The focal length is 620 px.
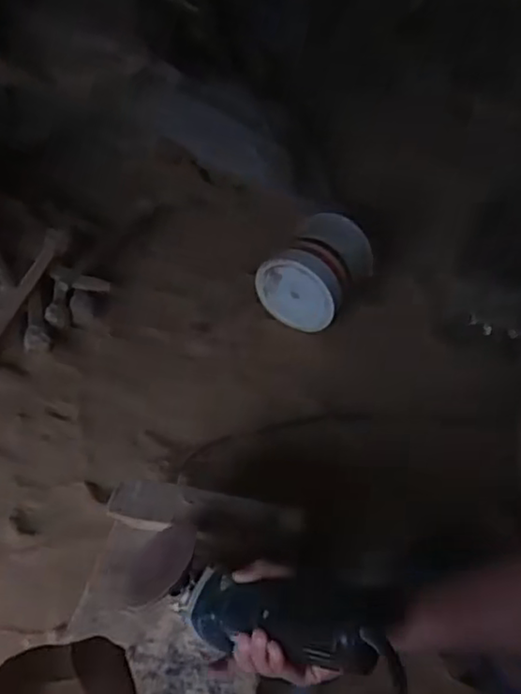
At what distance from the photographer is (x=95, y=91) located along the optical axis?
1443mm

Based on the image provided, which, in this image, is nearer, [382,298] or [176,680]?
[176,680]

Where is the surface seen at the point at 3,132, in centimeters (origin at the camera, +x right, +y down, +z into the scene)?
(-58.3, -48.5, 141.5)

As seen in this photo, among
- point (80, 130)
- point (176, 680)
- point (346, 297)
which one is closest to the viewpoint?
point (176, 680)

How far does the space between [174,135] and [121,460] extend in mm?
814

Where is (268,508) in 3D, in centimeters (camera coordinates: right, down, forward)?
(1.0, 20.5, 80.0)

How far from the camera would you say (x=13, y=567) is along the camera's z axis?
35.72 inches

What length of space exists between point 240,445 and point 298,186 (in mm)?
731

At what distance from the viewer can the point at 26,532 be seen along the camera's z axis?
94.9 centimetres

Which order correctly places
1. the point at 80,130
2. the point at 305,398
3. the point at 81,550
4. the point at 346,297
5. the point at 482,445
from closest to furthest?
the point at 81,550, the point at 482,445, the point at 305,398, the point at 346,297, the point at 80,130

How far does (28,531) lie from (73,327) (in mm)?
453

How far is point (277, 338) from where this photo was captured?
129.5 cm

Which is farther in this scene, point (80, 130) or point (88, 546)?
point (80, 130)

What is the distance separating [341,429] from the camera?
3.712 ft

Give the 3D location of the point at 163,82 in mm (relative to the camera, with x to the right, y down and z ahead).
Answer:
(-225, -615, 1440)

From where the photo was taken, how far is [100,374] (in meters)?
1.185

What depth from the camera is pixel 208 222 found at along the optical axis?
150.4cm

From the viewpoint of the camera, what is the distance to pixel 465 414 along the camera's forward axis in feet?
3.708

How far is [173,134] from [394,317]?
0.691 meters

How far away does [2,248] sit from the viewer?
127.3 cm

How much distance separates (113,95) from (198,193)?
29.4 cm

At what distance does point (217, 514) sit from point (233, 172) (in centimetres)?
95.0

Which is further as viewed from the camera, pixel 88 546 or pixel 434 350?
pixel 434 350
